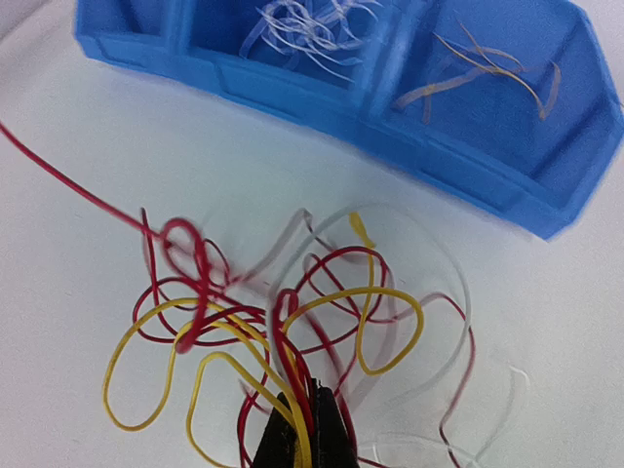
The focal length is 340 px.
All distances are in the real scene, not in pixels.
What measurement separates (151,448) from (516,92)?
43.8 centimetres

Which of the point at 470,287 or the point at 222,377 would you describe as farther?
the point at 470,287

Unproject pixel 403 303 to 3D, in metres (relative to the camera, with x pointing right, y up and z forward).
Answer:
(0.061, -0.043, 0.200)

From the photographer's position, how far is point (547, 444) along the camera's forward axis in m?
0.157

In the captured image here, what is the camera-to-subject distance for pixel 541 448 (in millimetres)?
156

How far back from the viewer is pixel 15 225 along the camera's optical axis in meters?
0.217

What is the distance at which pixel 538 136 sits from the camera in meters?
0.243

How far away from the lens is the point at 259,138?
0.250 metres

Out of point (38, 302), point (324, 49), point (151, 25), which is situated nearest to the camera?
point (38, 302)

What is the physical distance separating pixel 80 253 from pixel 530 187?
30.9 centimetres

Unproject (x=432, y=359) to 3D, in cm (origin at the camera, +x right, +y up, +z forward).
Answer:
(7.8, -7.6, 18.6)

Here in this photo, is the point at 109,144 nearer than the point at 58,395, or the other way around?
the point at 58,395

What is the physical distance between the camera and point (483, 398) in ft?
0.572

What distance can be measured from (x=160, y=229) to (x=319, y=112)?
134mm

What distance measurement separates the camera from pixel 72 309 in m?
0.192

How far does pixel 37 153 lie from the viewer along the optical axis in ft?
0.813

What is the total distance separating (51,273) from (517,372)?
0.339m

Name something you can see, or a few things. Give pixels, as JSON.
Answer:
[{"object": "cables", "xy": [292, 312]}]
